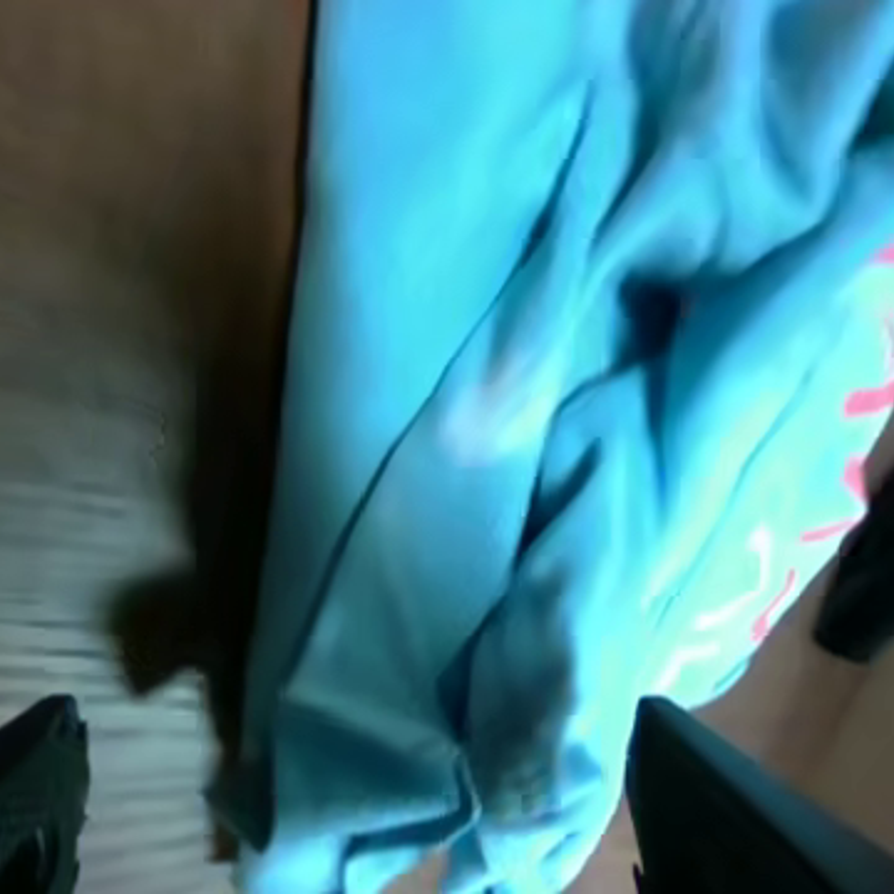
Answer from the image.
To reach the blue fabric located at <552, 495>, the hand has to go right.
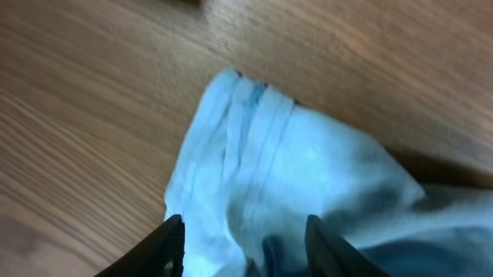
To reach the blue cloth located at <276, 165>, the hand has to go right.
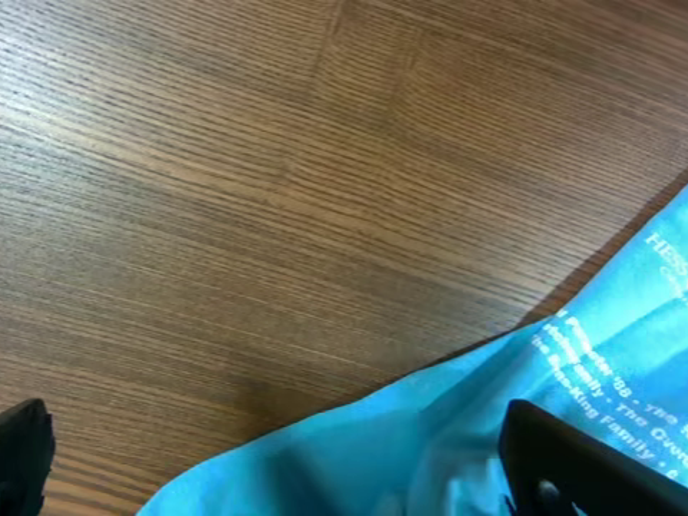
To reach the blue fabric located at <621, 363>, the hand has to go right.
